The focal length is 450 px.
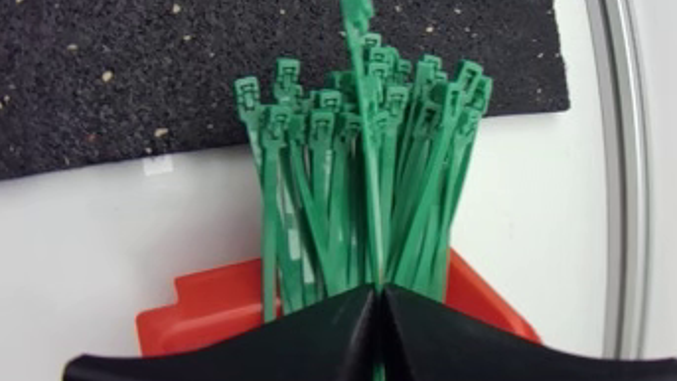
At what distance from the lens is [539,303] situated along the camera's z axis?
1.129 ft

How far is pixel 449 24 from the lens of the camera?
10.65 inches

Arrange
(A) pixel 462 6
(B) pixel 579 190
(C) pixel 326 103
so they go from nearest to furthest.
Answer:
1. (C) pixel 326 103
2. (A) pixel 462 6
3. (B) pixel 579 190

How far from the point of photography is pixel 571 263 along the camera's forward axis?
1.191ft

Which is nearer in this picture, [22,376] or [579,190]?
[22,376]

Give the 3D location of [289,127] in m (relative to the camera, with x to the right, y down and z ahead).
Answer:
(-0.017, -0.022, 0.155)

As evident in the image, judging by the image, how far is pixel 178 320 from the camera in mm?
152

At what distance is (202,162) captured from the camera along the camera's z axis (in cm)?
21.9

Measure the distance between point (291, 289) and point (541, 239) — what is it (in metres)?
0.25

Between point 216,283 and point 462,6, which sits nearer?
point 216,283

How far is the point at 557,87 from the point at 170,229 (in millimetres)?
297

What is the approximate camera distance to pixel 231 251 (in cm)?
22.7

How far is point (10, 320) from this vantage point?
0.17 meters

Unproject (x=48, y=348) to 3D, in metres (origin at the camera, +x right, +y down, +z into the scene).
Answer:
(-0.149, 0.080, 0.183)

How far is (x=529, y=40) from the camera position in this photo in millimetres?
306

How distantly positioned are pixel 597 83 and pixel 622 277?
20.1 cm

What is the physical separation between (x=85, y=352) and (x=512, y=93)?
0.31 meters

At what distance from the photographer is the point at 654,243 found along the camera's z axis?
0.38 meters

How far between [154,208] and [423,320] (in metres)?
0.17

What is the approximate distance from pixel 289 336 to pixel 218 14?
18.4cm

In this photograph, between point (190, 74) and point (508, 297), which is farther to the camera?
point (508, 297)

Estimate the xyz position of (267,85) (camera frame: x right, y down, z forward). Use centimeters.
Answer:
(-3.6, -5.2, 22.0)

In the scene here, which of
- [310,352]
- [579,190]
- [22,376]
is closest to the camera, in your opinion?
[310,352]
